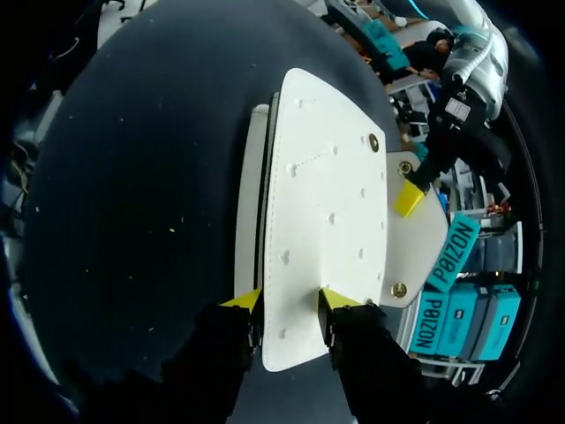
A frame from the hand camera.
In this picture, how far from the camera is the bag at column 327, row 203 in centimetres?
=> The depth is 11.7 centimeters.
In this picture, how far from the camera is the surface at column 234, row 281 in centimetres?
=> The depth is 13.5 centimeters.
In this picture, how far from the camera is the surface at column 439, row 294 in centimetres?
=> The depth is 62.6 centimeters.
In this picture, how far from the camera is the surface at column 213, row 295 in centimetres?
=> The depth is 12.4 centimeters.
